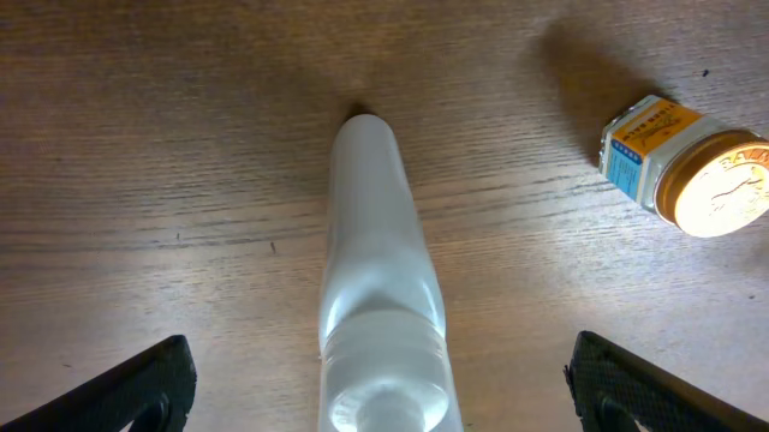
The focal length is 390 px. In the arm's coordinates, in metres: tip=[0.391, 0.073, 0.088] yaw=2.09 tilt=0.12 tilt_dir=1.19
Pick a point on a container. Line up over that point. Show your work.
Container: pixel (685, 162)
Spot straight below the gripper: (368, 177)
Offset right in the picture: about 0.110 m
Offset up in the picture: about 0.026 m
Picture right, in the arm's axes = (cos(yaw), sin(yaw)) = (cos(2.09), sin(2.09)) = (-0.496, 0.868)
Picture up, in the arm's axes = (-sin(yaw), cos(yaw)) = (-0.868, -0.496)
Move = offset right * picture right + offset up * picture up = 0.110 * (-0.496, 0.868) + 0.026 * (-0.868, -0.496) = (-0.077, 0.083) m
Goal = tip + move = (0.391, 0.073) + (-0.077, 0.083) = (0.314, 0.156) m
Length of the move = sqrt((-0.077)^2 + 0.083^2) = 0.113 m
Already lined up (within 0.02 m)? 0.113 >= 0.02, so no
